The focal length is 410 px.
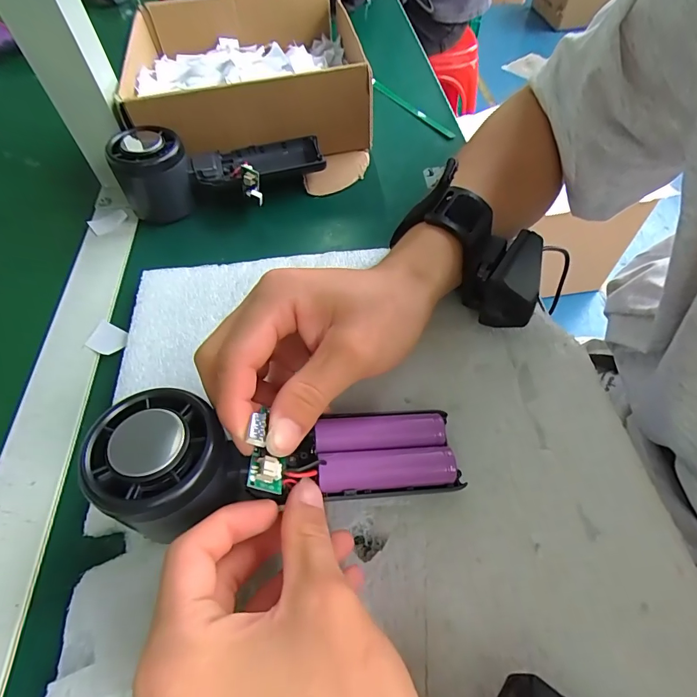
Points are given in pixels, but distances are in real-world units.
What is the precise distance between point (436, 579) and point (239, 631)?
100 millimetres

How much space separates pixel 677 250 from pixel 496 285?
10.4 centimetres

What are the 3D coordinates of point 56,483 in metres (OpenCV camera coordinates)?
(-0.161, 0.074, 0.228)

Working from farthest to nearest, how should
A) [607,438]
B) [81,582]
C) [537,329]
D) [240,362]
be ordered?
[537,329], [607,438], [81,582], [240,362]

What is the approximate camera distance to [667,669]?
0.544ft

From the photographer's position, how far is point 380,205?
1.173 feet

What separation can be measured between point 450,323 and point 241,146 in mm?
246

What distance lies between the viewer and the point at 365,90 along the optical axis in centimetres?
34.3

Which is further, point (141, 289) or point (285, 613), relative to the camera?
point (141, 289)

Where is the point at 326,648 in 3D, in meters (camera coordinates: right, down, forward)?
(-0.006, 0.086, 0.119)

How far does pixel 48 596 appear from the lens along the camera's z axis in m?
0.197

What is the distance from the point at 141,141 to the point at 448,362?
0.303 m

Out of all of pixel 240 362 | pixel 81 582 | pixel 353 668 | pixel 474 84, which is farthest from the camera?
pixel 474 84

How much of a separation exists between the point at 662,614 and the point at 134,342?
0.307 meters

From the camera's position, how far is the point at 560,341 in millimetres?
254

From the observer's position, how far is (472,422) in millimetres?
231

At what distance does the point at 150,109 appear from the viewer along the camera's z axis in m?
0.320

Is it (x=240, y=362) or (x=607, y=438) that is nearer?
(x=240, y=362)

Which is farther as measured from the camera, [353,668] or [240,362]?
[240,362]

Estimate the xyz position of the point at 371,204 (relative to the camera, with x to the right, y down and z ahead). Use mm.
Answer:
(20, -125, 359)

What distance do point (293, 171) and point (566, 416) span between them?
0.272m

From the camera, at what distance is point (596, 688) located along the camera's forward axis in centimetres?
16.5

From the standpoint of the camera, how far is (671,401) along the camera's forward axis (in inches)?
9.35
